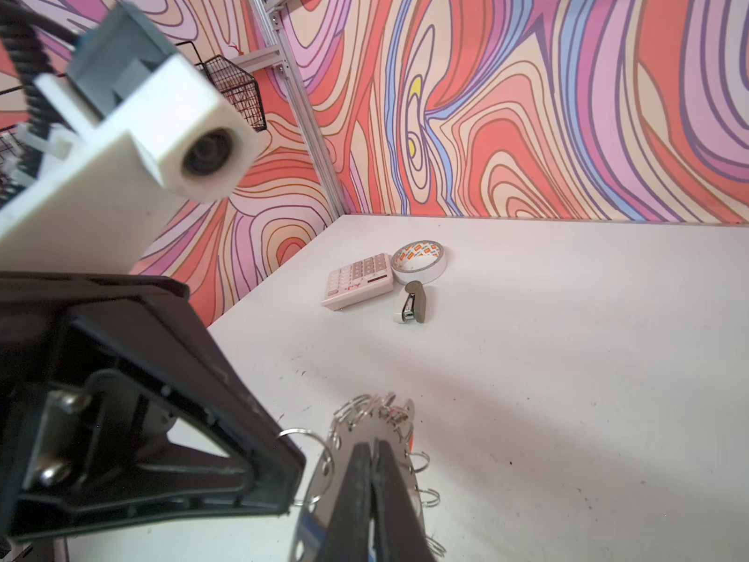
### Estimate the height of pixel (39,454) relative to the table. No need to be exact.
25 cm

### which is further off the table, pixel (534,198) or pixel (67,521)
pixel (67,521)

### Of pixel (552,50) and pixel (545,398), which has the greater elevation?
pixel (552,50)

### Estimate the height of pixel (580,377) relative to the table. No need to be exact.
0 cm

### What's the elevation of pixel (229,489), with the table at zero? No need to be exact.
21 cm

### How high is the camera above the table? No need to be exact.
30 cm

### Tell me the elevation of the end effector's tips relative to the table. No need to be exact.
21 cm

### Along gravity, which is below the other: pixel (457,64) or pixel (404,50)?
pixel (457,64)

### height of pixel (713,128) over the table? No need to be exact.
10 cm

